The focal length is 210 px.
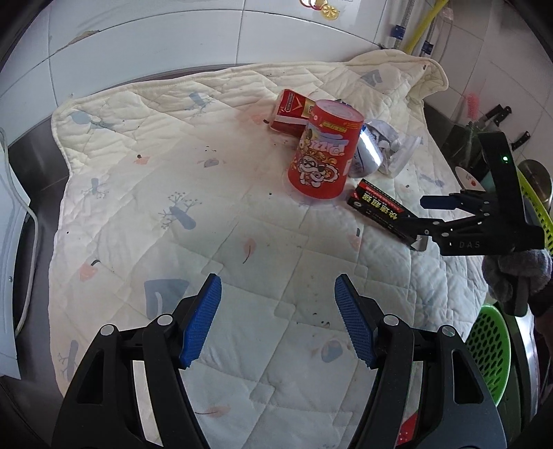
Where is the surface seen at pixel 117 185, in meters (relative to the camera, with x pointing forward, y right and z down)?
(0.228, -0.220, -0.052)

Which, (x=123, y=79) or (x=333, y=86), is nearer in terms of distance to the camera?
(x=123, y=79)

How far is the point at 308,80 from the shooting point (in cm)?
34.1

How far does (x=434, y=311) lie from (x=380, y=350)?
0.702 feet

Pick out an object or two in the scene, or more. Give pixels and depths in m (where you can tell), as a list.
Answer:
- quilted cream cloth [145, 214]: 0.211 m
- red cigarette pack [290, 111]: 0.288 m
- green perforated basket [491, 349]

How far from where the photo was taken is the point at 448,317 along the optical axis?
190mm

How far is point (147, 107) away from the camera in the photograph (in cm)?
24.2

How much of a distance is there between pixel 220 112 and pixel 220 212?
193 mm

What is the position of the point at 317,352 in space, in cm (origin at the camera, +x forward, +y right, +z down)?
(15.9, 3.4, 11.3)

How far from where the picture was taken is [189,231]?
210mm

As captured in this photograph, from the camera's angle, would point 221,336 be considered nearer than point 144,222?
Yes

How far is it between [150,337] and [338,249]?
20.3cm

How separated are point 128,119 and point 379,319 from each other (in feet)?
1.223

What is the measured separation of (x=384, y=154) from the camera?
322mm

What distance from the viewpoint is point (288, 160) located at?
0.309m

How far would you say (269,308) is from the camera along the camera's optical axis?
0.178 metres

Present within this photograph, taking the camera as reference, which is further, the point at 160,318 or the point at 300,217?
the point at 300,217

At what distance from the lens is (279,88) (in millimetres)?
332
